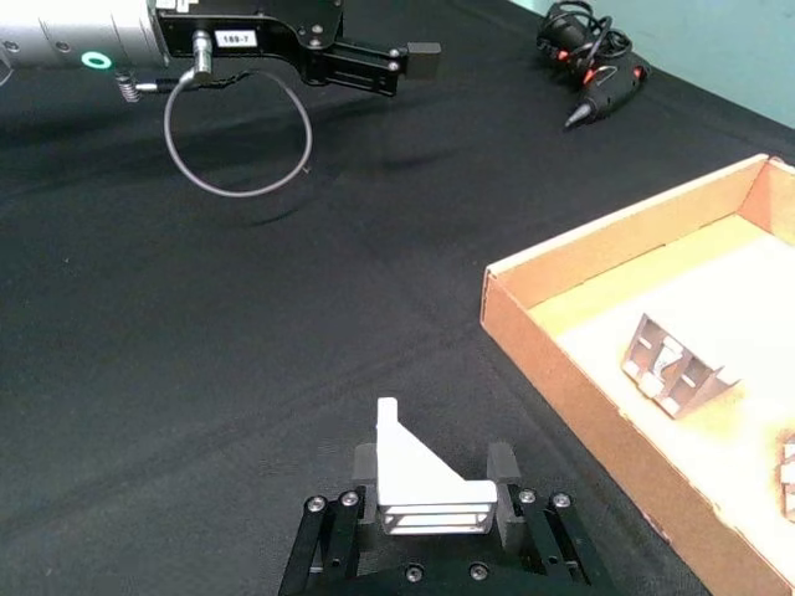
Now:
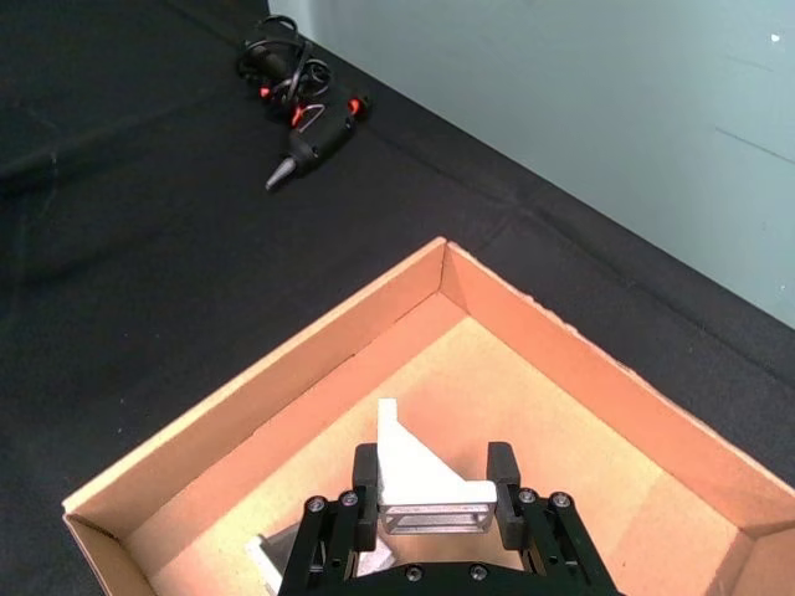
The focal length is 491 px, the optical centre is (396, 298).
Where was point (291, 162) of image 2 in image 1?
[588, 107]
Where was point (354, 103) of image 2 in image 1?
[637, 72]
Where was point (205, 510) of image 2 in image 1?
[554, 324]
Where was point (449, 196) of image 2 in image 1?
[733, 149]
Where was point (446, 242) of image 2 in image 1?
[768, 158]
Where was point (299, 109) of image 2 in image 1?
[591, 71]
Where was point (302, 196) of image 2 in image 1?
[594, 136]
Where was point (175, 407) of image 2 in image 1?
hidden
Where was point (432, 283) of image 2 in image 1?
[737, 202]
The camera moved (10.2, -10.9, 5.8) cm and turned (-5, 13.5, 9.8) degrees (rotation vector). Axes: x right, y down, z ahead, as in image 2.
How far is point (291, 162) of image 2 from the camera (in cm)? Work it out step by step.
In image 1: (588, 107)
Lens distortion: small
With the camera's turn undone = (588, 107) rotated by (5, -13.5, -9.8) degrees = (432, 48)
Parallax in x = 432 - 291 = 141 px
Pixels from centre = 432 - 396 = 36 px
Depth = (focal length * move right - pixels from centre * move ahead) / parallax = (491 * 10.2 - 36 * 5.8) / 141 = (5008.2 - 208.8) / 141 = 4799.4 / 141 = 34.0 cm
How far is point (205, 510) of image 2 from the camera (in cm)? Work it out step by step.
In image 1: (554, 324)
Lens distortion: small
With the camera's turn undone = (554, 324) rotated by (5, -13.5, -9.8) degrees = (432, 264)
Parallax in y = 264 - 510 = -246 px
Pixels from centre = 264 - 298 = -34 px
Depth = (focal length * move down - pixels from centre * move ahead) / parallax = (491 * (-10.9) - (-34) * 5.8) / (-246) = (-5351.9 - (-197.2)) / (-246) = -5154.7 / (-246) = 21.0 cm
